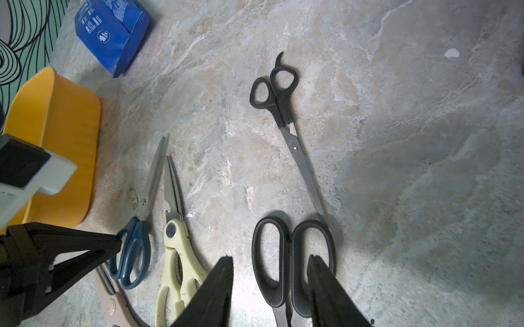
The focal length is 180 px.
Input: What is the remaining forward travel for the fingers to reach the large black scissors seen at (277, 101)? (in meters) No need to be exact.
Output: Approx. 0.13 m.
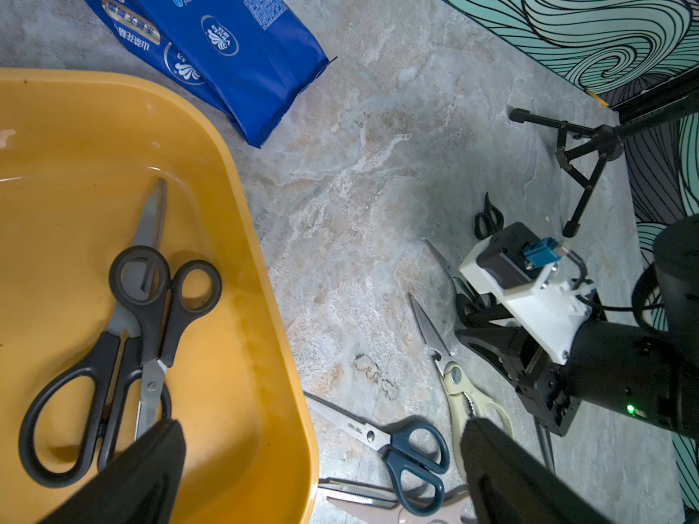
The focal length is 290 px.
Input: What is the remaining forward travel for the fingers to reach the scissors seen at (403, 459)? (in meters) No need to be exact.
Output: Approx. 0.09 m.
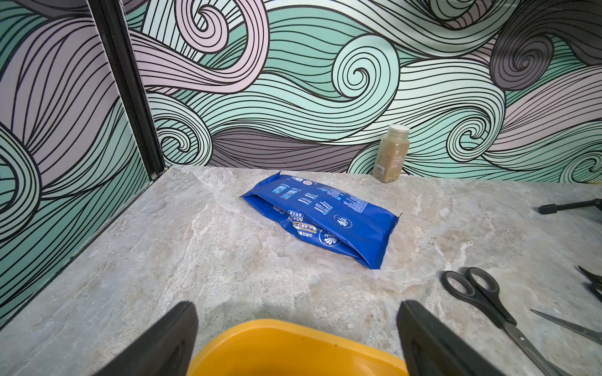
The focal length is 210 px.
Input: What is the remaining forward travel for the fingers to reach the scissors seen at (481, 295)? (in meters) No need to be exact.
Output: Approx. 0.10 m.
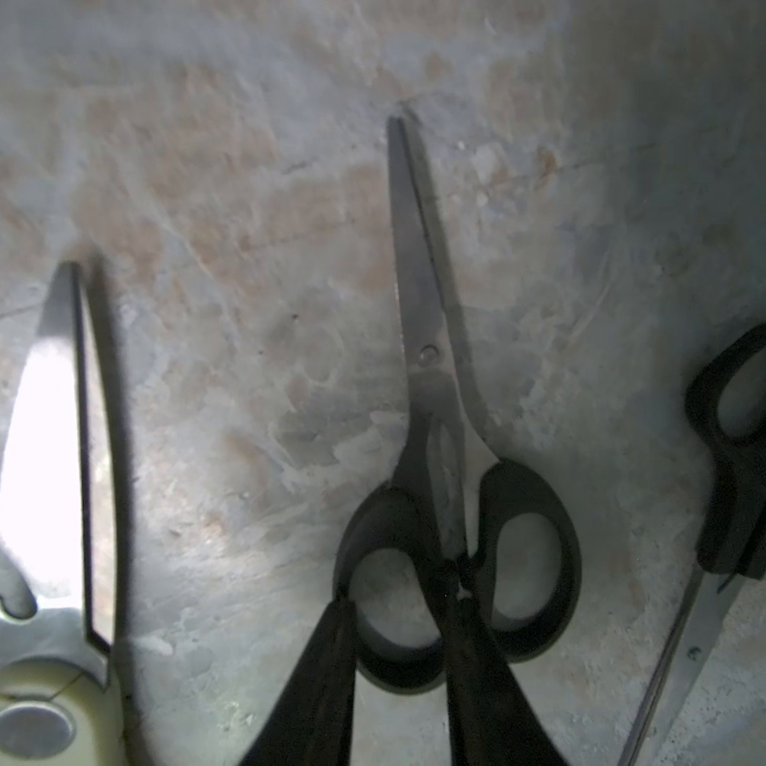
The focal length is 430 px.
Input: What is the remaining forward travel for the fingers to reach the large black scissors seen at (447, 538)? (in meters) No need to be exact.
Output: Approx. 0.01 m.
